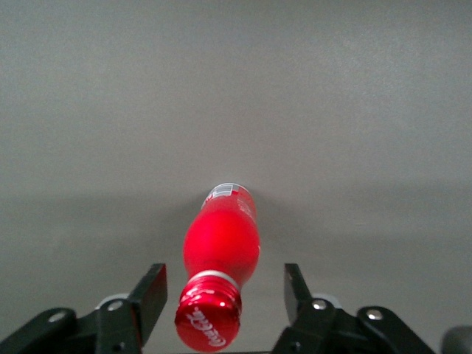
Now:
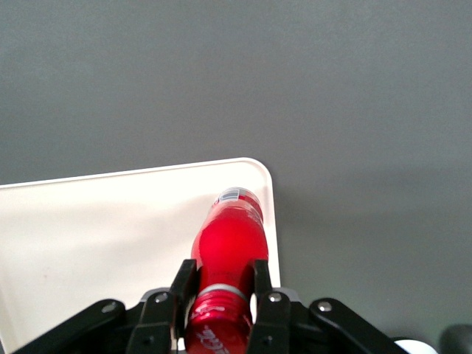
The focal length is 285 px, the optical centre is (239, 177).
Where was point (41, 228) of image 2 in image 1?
out of view
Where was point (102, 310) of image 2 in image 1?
on the gripper
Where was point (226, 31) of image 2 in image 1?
[292, 231]
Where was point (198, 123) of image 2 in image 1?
[253, 316]
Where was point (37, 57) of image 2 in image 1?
[96, 244]
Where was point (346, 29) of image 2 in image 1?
[420, 234]
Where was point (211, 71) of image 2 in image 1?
[272, 268]
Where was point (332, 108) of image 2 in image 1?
[399, 309]
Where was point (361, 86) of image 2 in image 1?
[432, 290]
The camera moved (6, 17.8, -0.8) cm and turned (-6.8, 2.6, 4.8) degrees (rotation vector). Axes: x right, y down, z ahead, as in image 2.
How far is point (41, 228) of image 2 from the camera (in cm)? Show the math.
In image 1: out of view, so can't triangulate
Estimated depth ~ 35.4 cm
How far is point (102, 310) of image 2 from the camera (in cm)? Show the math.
In image 1: it moves with the camera, so can't triangulate
Estimated depth ~ 10.0 cm
